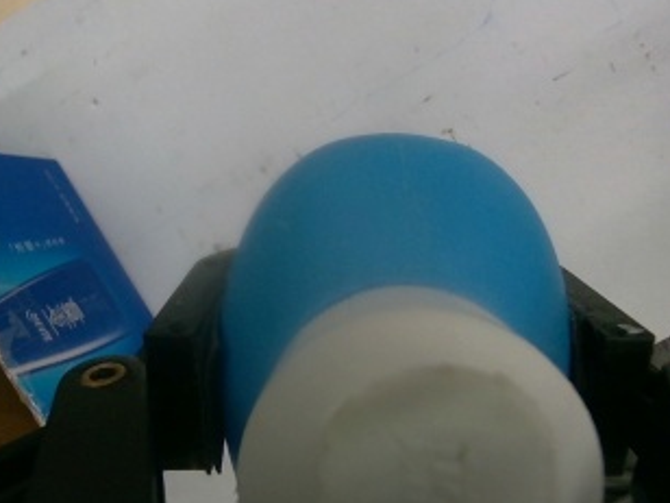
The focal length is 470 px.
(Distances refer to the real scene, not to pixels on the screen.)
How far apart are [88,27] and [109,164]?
110 millimetres

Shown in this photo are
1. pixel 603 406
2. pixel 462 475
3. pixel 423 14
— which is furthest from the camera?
pixel 423 14

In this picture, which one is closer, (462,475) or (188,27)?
(462,475)

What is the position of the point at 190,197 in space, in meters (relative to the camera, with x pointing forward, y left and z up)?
(0.393, 0.121, 0.046)

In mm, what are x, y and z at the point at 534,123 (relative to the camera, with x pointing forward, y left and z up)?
(382, -160, 103)

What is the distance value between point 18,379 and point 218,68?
265 millimetres

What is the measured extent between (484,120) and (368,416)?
369mm

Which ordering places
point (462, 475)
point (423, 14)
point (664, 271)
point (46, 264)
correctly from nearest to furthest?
point (462, 475) → point (46, 264) → point (423, 14) → point (664, 271)

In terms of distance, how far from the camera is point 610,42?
0.373 meters

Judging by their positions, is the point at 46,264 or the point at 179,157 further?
the point at 179,157

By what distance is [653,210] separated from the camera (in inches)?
15.41

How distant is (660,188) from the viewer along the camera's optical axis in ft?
1.275

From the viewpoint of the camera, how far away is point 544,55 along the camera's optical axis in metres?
0.375

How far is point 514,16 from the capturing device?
14.63 inches

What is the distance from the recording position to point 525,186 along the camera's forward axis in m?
0.390

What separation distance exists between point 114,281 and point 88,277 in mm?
32

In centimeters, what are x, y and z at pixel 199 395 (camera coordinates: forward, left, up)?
(7.4, 2.2, -2.3)

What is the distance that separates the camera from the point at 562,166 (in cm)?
38.7

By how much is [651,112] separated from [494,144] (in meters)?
0.126

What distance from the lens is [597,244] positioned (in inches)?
15.58

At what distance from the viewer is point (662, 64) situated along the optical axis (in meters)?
0.375

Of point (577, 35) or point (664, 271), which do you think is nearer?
point (577, 35)

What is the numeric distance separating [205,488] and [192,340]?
1.385ft
